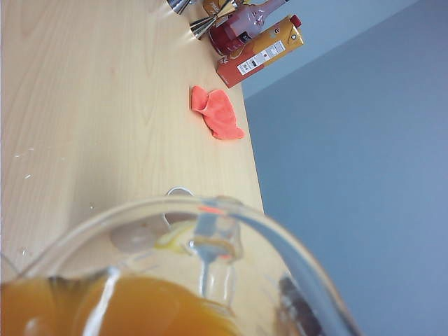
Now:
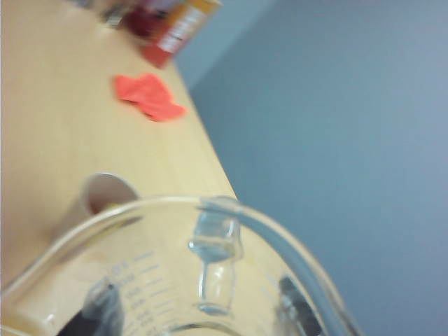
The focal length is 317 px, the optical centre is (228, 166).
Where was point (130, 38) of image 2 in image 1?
[210, 51]
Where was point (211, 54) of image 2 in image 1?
[264, 78]
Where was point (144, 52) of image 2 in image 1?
[219, 67]
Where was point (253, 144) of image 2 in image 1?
[281, 175]
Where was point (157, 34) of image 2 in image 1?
[237, 55]
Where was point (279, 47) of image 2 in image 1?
[333, 89]
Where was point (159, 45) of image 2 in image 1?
[236, 65]
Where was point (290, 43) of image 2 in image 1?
[344, 89]
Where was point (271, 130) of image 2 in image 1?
[303, 167]
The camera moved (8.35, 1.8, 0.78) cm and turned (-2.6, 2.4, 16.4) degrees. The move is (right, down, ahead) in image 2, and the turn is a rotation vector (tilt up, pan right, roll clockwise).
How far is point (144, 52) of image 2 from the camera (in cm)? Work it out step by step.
In image 1: (219, 67)
Lens distortion: small
Corrected for the turn = (219, 67) rotated by (2.6, -2.4, -16.4) degrees = (175, 59)
Disparity in x = 175 - 144 = 31 px
Pixels from centre = 175 - 228 = -53 px
Depth = (focal length × move right - pixels from centre × move ahead) / disparity = (317 × 8.35 - (-53) × 0.78) / 31 = (2646.95 - (-41.34)) / 31 = 2688.29 / 31 = 86.7 cm
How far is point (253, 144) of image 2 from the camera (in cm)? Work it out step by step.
In image 1: (281, 175)
Lens distortion: small
Corrected for the turn = (281, 175) rotated by (2.6, -2.4, -16.4) degrees = (266, 147)
Disparity in x = 266 - 253 = 13 px
Pixels from centre = 266 - 228 = 38 px
Depth = (focal length × move right - pixels from centre × move ahead) / disparity = (317 × 8.35 - 38 × 0.78) / 13 = (2646.95 - 29.64) / 13 = 2617.31 / 13 = 201.3 cm
